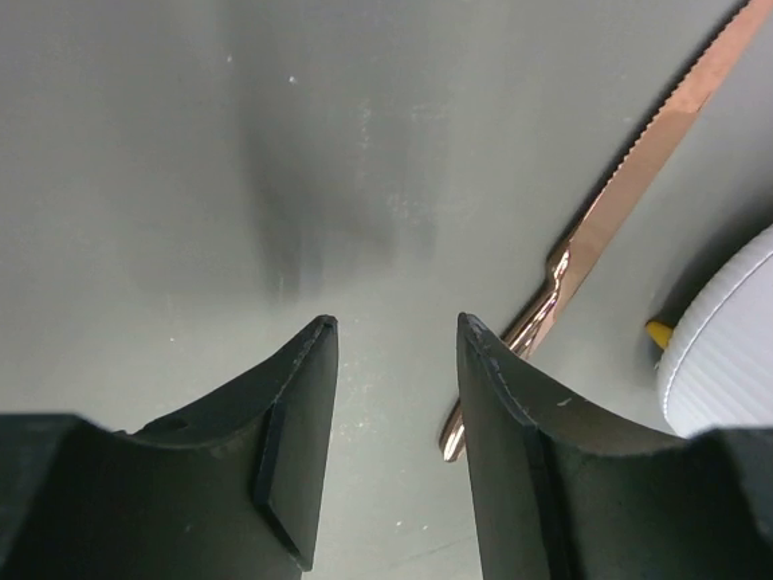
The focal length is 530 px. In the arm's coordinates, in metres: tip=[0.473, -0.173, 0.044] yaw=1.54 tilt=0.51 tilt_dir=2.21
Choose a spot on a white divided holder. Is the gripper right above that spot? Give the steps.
White divided holder: pixel (738, 359)
Going straight down, the gripper lands at: (368, 285)
Error right in the picture ~ 0.132 m
Error up in the picture ~ -0.044 m
Picture right, in the arm's axes = (cos(yaw), sin(yaw)) = (cos(1.54), sin(1.54)) = (0.031, 1.000)
Picture up, in the arm's axes = (-sin(yaw), cos(yaw)) = (-1.000, 0.031)
Move = error right * picture right + error up * picture up = 0.132 * (0.031, 1.000) + (-0.044) * (-1.000, 0.031) = (0.048, 0.131) m
Goal = tip + move = (0.473, -0.173) + (0.048, 0.131) = (0.521, -0.042) m
Distance to move = sqrt(0.048**2 + 0.131**2) = 0.140 m
Lined up (within 0.02 m)? 0.140 >= 0.02, so no
